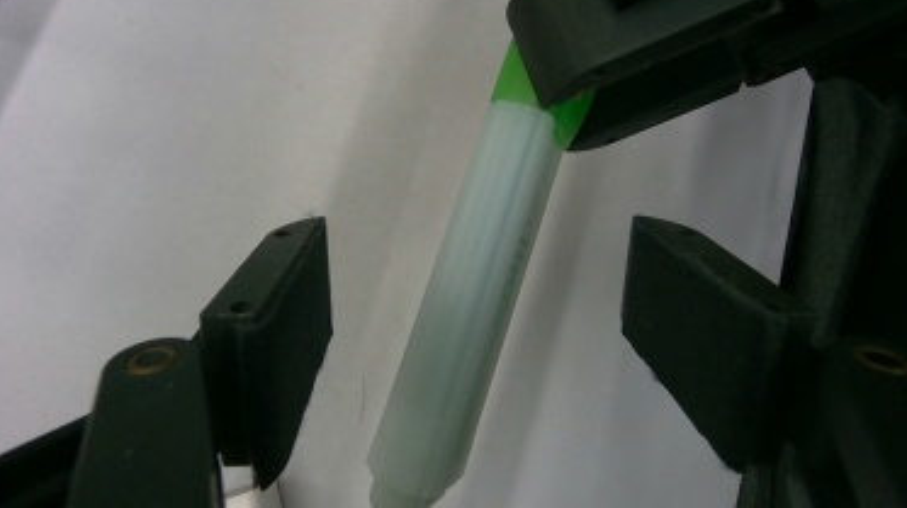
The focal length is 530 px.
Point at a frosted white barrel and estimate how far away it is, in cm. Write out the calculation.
Location: (492, 241)
Edge pixels: (424, 297), (507, 324)
Span in pixels = √((507 - 424)² + (324 - 297)²) = 87 px
Physical span ≈ 1.7 cm
Distance = focal length × physical span / span in pixels = 530 × 1.7 / 87 = 10.4 cm
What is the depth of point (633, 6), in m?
0.085
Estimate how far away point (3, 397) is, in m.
0.180
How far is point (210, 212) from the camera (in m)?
0.193
